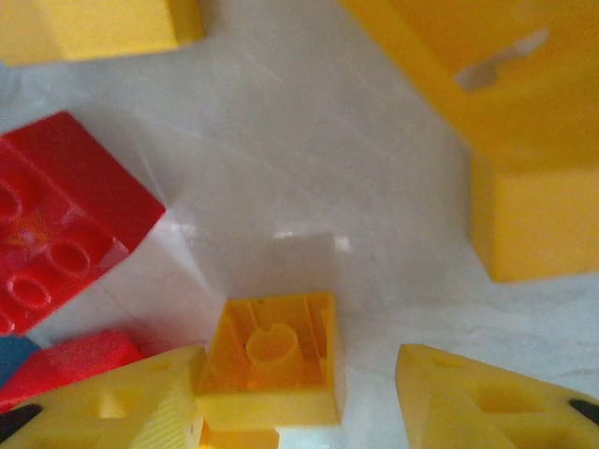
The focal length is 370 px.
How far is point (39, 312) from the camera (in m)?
0.088
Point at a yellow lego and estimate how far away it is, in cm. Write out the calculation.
Location: (273, 373)
Edges: (263, 298), (274, 427)
Span in the image = √((274 - 263)² + (427 - 298)²) = 129 px
Real span ≈ 3.2 cm
Depth = focal length · real span / span in the image = 370 · 3.2 / 129 = 9.2 cm
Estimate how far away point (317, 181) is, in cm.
8.5
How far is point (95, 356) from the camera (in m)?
0.103
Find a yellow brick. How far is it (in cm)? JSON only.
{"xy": [40, 30], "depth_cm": 5.8}
